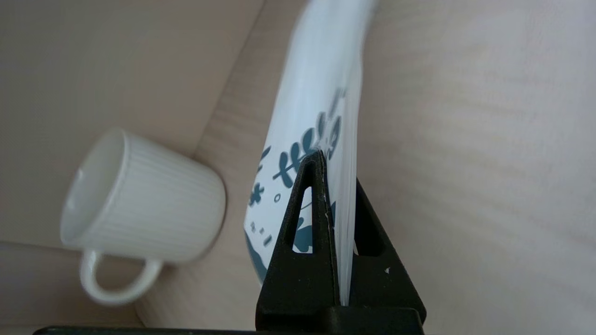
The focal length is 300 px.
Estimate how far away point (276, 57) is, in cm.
29.1
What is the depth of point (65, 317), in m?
0.281
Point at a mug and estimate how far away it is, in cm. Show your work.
Position in the image: (153, 210)
Edge pixels: (100, 304), (171, 150)
Apparent span = √((171 − 100)² + (304 − 150)²) = 170 px
Actual span ≈ 12.7 cm
Depth = focal length × actual span / apparent span = 300 × 12.7 / 170 = 22.4 cm
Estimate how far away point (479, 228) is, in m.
0.147
